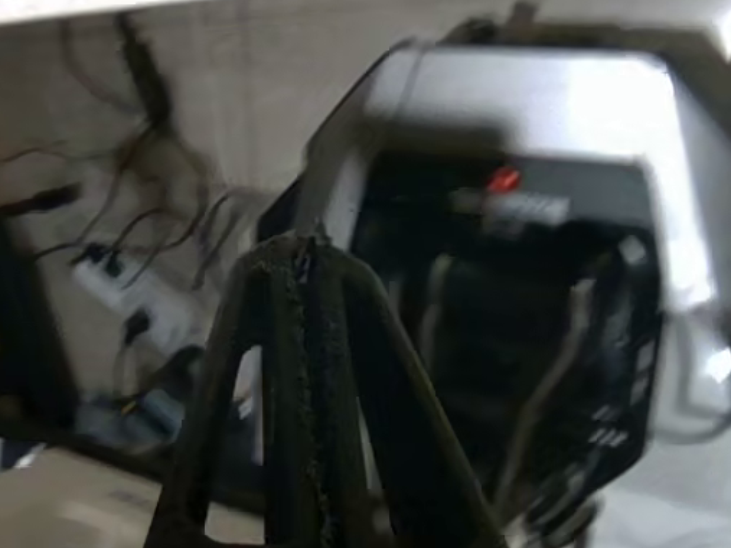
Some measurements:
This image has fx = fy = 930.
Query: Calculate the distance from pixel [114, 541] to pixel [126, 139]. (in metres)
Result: 1.00 m
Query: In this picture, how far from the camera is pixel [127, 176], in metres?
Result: 1.37 m
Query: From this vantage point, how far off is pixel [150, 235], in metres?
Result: 1.37 m
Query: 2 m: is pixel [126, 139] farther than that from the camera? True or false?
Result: False
